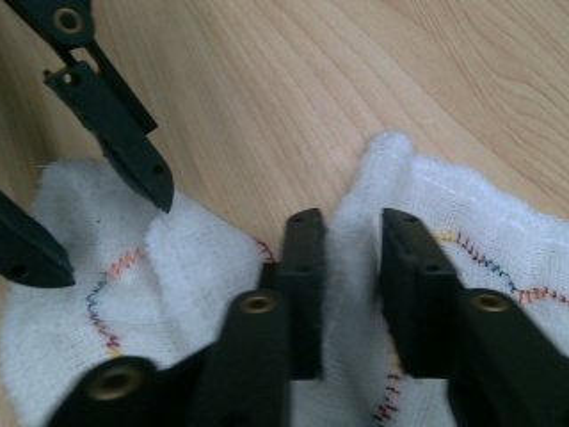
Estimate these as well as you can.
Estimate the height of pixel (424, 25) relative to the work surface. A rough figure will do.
0 centimetres

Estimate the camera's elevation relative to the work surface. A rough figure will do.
12 centimetres

